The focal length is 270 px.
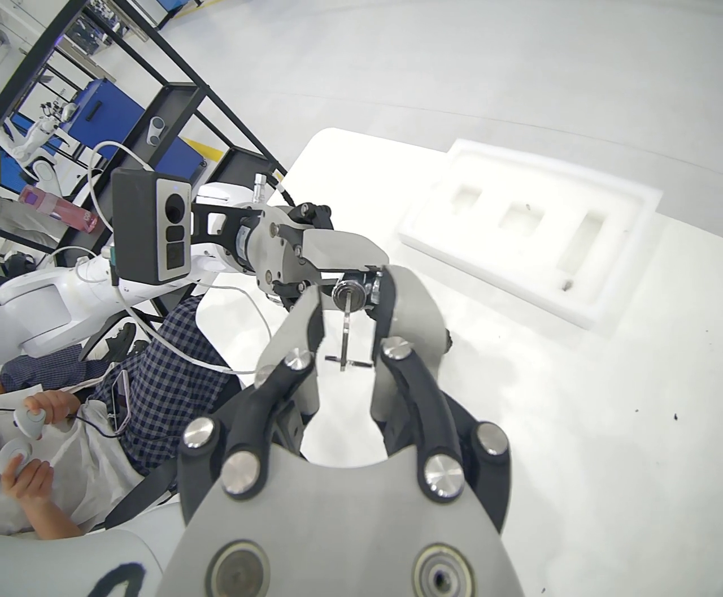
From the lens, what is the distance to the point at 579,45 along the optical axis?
1.105m

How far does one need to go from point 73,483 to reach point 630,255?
1132mm

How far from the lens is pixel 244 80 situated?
2.310 meters

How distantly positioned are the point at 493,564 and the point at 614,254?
1.443 feet

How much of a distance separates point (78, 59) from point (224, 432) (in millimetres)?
5713

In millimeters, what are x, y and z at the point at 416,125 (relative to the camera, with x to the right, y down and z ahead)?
(325, -807, 1341)

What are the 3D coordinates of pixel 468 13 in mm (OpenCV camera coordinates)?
(691, -1604, 1461)

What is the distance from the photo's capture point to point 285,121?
1.819 meters

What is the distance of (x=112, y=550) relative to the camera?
9.93 inches

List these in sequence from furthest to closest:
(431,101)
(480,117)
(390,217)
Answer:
(431,101) > (480,117) > (390,217)

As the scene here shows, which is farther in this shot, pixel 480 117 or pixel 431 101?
pixel 431 101

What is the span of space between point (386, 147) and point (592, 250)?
429 mm

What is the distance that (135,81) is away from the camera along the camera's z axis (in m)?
3.116

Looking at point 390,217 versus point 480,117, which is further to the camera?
point 480,117

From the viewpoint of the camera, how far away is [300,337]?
0.099m

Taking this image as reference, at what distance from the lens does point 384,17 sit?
1774 mm

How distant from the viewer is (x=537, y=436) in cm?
33.0

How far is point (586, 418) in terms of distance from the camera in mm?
315

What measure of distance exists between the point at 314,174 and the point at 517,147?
946 mm

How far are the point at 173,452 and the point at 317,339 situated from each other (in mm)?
790

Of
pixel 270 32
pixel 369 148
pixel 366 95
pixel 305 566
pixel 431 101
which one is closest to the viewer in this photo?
pixel 305 566

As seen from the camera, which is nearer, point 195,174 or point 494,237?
point 494,237

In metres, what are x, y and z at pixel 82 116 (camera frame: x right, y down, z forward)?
(-1.459, -0.908, 1.328)
